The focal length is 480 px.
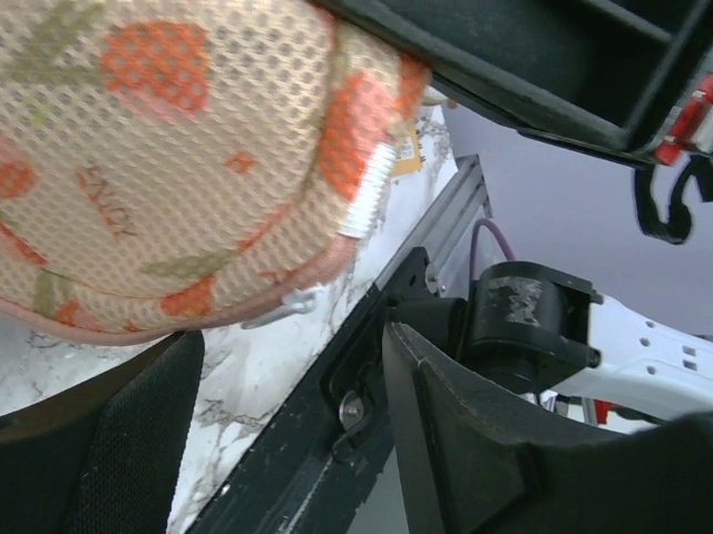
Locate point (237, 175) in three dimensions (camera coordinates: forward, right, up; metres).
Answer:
(0.104, -0.026, 0.020)

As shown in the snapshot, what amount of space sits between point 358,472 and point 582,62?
0.322 metres

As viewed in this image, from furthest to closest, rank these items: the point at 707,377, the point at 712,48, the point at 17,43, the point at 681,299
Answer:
the point at 681,299, the point at 707,377, the point at 712,48, the point at 17,43

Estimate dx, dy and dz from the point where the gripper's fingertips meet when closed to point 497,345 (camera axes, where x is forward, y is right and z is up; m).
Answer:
(0.173, 0.111, -0.031)

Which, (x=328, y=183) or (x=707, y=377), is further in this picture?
(x=707, y=377)

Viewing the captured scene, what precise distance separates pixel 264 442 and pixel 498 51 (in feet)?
0.820

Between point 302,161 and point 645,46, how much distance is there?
7.9cm

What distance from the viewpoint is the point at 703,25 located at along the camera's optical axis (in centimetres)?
10.8

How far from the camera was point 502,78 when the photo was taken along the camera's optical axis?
106 millimetres

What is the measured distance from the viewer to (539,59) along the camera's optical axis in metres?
0.112

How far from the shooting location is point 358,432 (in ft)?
1.163

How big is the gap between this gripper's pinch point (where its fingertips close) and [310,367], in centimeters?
18.7

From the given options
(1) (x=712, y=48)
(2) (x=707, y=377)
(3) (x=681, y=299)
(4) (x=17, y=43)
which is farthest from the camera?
(3) (x=681, y=299)

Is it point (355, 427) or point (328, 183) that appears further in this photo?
point (355, 427)

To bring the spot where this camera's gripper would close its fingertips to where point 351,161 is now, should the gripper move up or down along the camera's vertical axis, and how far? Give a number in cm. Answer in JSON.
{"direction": "up", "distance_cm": 4.3}

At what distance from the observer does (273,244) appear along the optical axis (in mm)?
112

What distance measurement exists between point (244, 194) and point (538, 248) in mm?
614

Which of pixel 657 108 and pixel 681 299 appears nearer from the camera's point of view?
pixel 657 108

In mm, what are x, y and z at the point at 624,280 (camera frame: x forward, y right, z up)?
(634, 334, -18)

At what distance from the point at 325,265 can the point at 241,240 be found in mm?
21

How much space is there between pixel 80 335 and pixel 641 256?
0.640 m

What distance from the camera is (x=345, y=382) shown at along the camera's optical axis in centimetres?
34.9

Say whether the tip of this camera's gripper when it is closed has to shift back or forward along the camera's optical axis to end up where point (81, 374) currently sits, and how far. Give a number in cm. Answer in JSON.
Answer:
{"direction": "forward", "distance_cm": 4.6}

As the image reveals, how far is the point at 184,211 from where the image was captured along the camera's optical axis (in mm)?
108

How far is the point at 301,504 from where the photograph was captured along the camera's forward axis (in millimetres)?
309

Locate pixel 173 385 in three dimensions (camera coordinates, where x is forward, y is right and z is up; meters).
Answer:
(0.109, -0.043, -0.028)

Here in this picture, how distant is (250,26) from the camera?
0.090m
